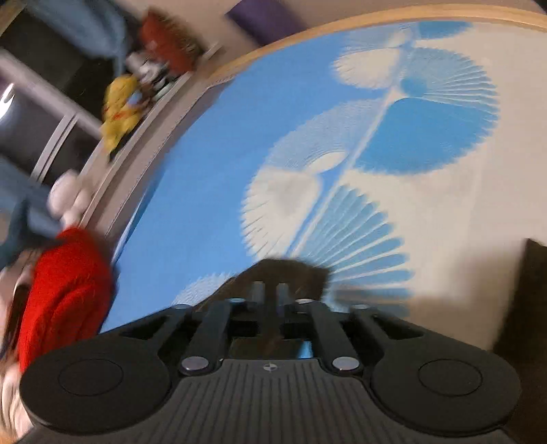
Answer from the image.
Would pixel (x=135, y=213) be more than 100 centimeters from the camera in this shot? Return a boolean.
false
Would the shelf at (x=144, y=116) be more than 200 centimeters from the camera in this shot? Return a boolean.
false
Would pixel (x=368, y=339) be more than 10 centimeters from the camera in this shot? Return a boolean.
false
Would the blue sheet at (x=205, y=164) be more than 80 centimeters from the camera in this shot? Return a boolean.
false
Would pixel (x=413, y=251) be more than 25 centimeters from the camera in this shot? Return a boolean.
false
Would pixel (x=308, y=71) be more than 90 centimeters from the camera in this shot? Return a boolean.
false
